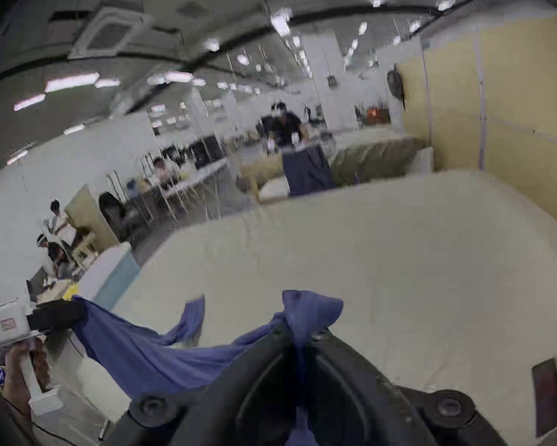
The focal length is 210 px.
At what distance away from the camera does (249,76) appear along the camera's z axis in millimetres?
6508

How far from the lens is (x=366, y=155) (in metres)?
1.816

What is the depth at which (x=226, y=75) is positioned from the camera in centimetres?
644.2

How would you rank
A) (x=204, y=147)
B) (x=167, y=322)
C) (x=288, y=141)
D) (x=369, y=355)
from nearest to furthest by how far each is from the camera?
(x=369, y=355) → (x=167, y=322) → (x=288, y=141) → (x=204, y=147)

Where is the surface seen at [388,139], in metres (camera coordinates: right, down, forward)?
(1.041, -0.823, 1.722)

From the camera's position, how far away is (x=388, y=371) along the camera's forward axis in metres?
0.290

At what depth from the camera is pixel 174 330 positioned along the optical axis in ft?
1.822

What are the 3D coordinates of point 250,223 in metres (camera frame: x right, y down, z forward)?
(-0.141, 0.004, 1.057)

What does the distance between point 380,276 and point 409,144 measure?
177.1 centimetres

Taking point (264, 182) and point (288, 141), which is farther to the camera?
point (288, 141)

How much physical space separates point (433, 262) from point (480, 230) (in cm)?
24.2

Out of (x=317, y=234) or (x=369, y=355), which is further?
(x=317, y=234)

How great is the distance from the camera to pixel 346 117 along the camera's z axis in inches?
224.36

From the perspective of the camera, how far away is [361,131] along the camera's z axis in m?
2.534

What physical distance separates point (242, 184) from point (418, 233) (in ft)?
6.687

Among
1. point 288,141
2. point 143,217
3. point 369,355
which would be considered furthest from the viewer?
point 143,217

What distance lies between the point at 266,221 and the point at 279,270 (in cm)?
38.1

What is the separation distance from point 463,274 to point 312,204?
0.734 meters

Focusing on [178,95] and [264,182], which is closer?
[264,182]

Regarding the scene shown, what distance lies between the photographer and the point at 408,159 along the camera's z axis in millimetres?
1755

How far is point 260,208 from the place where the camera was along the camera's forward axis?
46.73 inches

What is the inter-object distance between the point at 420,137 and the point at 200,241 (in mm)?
2098

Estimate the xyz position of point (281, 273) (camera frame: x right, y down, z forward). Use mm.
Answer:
(9, 162, 656)
